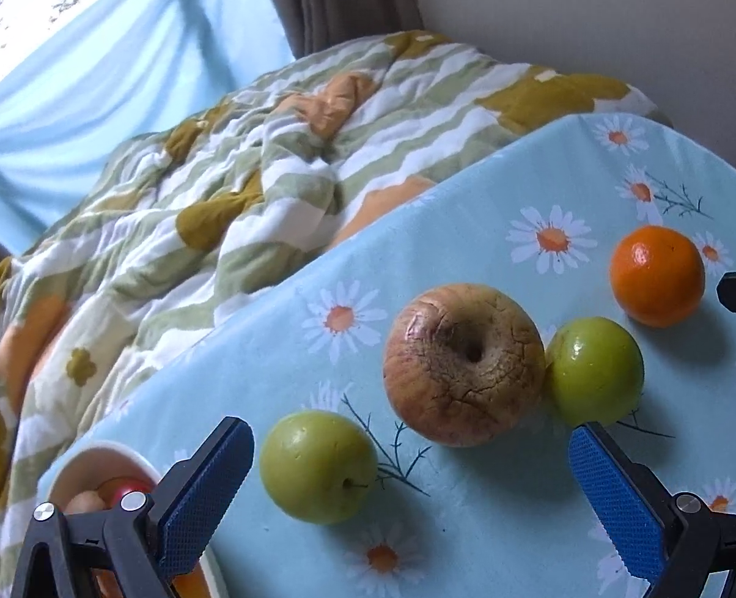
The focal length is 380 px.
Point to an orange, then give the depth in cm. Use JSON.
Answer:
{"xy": [657, 275], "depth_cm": 14.9}

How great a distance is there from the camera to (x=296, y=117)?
664 mm

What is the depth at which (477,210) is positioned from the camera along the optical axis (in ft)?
0.838

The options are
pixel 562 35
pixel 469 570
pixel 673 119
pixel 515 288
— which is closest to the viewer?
pixel 469 570

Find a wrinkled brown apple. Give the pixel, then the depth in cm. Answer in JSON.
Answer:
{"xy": [463, 364], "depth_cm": 14.0}

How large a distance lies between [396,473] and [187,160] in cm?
92.4

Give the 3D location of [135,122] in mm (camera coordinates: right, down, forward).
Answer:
(-842, -622, 1042)

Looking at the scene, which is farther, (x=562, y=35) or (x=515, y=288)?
(x=562, y=35)

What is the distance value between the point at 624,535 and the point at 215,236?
0.630 metres

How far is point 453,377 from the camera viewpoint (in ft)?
0.448

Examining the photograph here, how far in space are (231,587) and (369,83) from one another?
2.850 ft

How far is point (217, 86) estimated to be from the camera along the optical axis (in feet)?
3.731

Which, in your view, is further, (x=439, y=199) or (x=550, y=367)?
(x=439, y=199)

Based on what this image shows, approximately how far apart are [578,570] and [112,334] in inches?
26.80

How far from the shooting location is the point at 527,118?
471 millimetres

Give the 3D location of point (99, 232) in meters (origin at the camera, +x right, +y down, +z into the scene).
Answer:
(-0.598, -0.150, 0.670)

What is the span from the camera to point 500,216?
0.247 m

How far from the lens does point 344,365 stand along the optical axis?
0.712 ft

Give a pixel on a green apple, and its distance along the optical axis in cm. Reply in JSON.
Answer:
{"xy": [317, 466], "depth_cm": 14.3}

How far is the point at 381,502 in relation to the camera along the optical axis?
0.170 m
